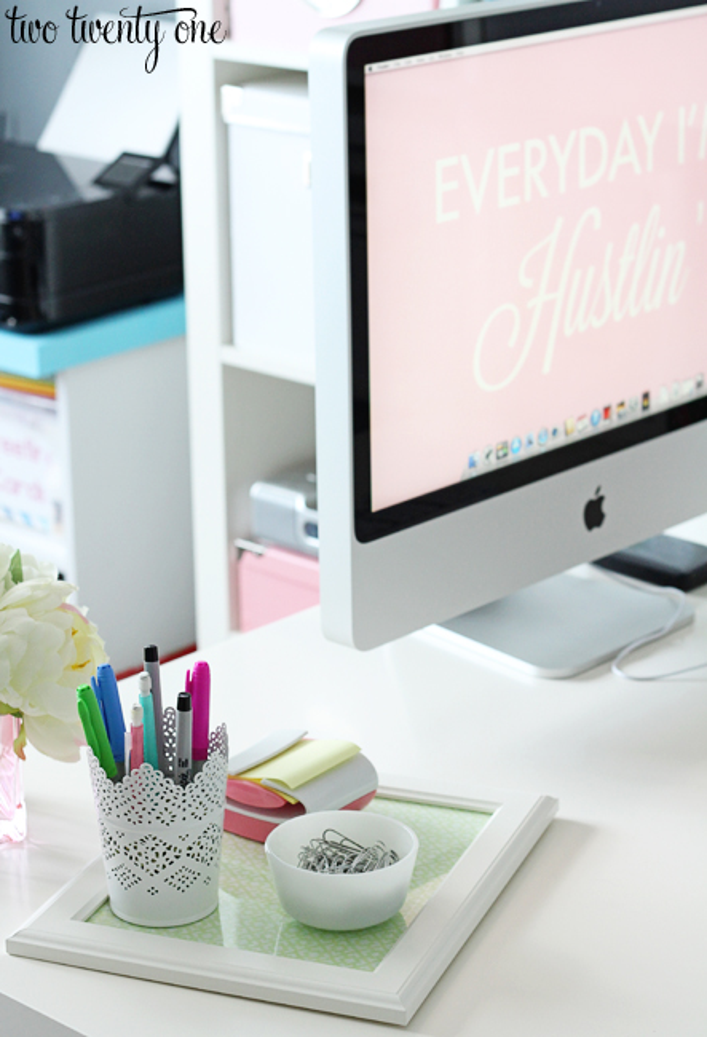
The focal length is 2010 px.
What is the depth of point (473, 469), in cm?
150.6
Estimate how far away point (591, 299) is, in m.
1.572
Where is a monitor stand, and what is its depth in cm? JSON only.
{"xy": [564, 624], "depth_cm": 169.3}
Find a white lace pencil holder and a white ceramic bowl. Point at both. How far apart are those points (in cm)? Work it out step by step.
White lace pencil holder: pixel (163, 836), depth ~ 123.0 cm
White ceramic bowl: pixel (342, 887), depth ~ 122.3 cm
Difference in the image plane ~ 11.3 cm
Depth difference = 123.0 - 122.3 = 0.7 cm
Straight-line distance = sqrt(difference in the image plane**2 + depth difference**2) = sqrt(11.3**2 + 0.7**2) = 11.3 cm
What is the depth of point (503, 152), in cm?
144.8
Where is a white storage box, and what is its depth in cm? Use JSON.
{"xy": [270, 214], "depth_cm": 233.7}
